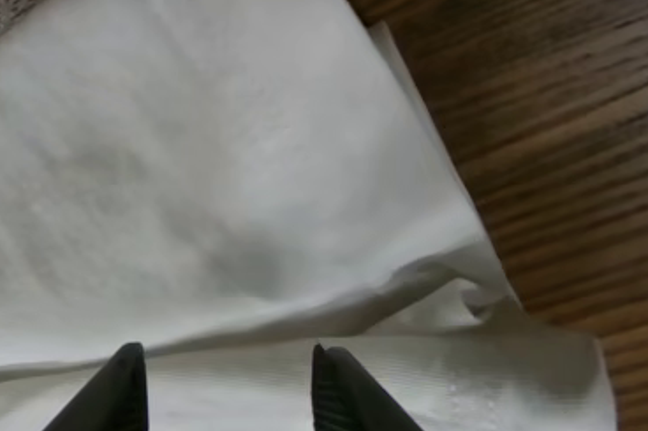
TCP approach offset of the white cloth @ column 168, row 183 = 0.035 metres
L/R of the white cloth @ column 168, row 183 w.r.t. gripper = left
